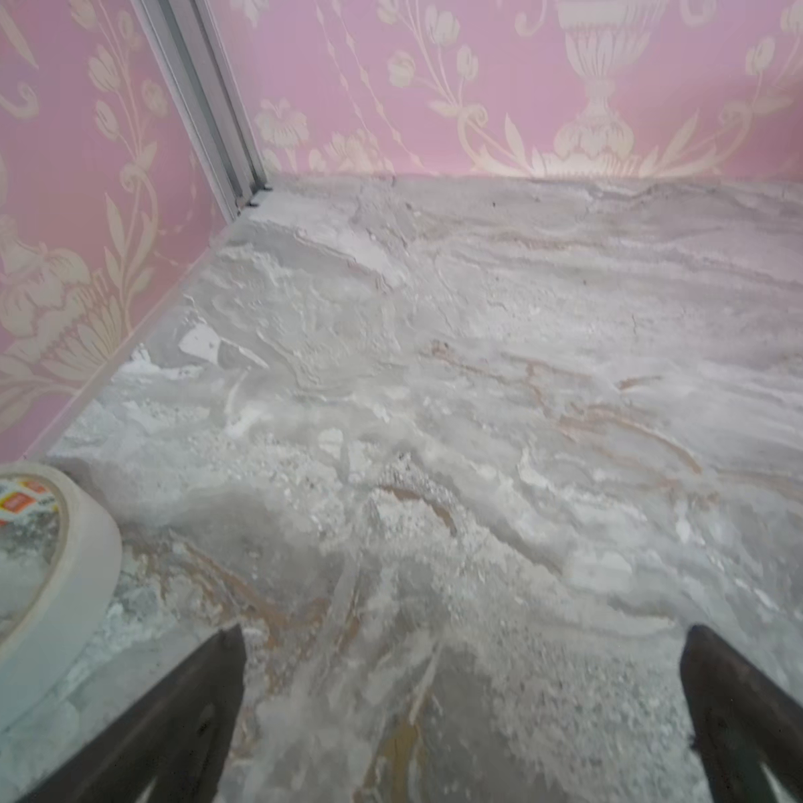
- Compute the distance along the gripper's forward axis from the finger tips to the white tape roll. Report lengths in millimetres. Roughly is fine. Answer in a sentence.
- The forward offset of the white tape roll from the gripper's fingertips along the gripper's pointing direction is 42mm.
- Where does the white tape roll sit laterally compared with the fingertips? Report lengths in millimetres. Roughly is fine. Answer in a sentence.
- The lateral offset of the white tape roll from the gripper fingertips is 127mm to the left.
